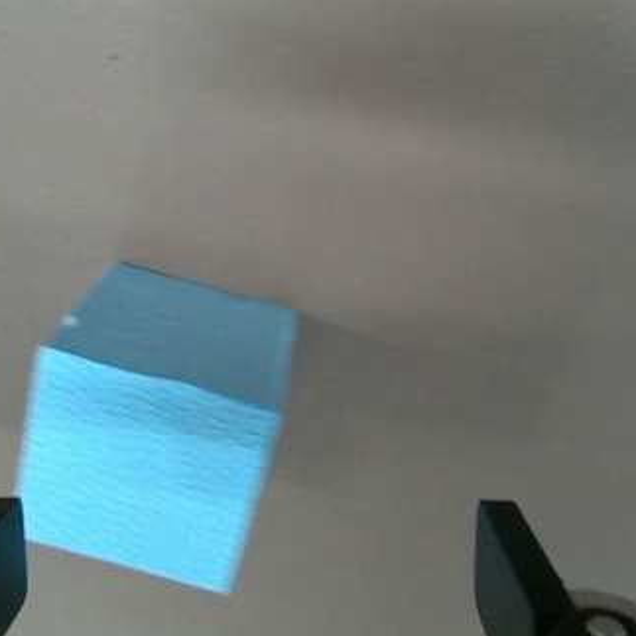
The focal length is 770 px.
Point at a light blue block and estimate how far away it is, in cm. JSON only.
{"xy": [158, 428], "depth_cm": 18.3}
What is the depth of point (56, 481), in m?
0.190
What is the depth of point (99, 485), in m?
0.189
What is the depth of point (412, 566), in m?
0.267
